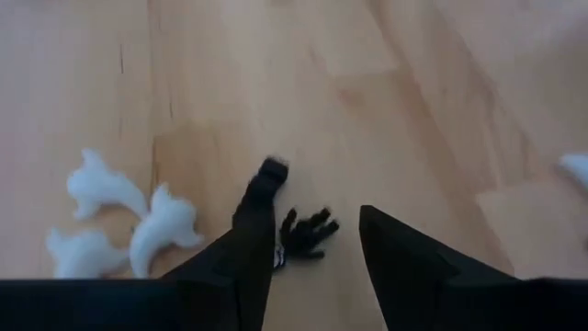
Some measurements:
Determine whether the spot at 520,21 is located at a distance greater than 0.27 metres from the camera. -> No.
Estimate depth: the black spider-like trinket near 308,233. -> 0.122 metres.
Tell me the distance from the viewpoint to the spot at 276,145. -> 0.142 metres.
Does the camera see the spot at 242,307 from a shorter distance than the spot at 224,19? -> Yes.
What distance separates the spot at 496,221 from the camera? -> 0.134 metres.
